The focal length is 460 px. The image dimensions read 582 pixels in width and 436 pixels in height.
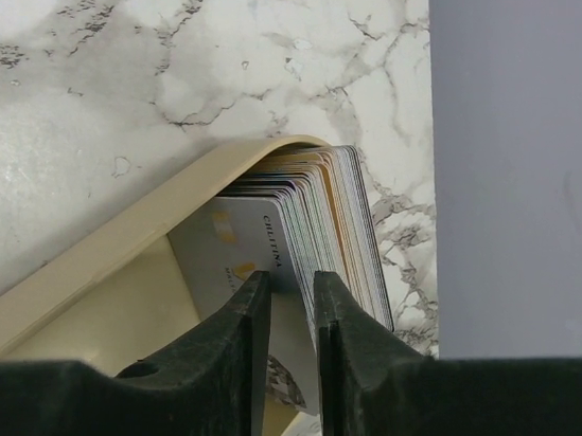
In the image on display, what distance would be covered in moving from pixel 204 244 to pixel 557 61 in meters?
0.246

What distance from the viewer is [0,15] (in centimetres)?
14.2

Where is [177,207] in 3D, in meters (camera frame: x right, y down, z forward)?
(-0.035, -0.003, 0.146)

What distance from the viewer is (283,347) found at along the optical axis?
163 millimetres

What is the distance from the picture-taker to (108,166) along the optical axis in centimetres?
16.9

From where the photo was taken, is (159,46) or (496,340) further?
(496,340)

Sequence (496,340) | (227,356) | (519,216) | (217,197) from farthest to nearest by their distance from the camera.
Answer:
(496,340)
(519,216)
(217,197)
(227,356)

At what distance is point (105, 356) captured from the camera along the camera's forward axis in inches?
6.70

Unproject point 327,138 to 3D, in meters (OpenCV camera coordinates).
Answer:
(0.019, -0.043, 0.245)

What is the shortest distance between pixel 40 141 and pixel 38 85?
0.018 metres

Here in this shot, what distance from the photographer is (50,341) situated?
158 millimetres

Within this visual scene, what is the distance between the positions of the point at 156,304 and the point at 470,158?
0.247 metres

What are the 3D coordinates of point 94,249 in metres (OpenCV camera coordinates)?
(-0.062, 0.010, 0.149)

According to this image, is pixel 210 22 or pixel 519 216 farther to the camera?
pixel 519 216

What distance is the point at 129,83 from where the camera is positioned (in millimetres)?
171

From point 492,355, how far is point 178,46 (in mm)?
319

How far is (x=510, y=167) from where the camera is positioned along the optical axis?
0.310m

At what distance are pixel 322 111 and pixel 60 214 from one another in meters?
0.136

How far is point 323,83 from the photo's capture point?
240mm

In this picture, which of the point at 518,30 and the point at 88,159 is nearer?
the point at 88,159

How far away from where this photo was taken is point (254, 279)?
0.131 meters

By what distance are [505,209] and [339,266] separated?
21.0 centimetres

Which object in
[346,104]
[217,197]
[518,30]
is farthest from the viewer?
[518,30]
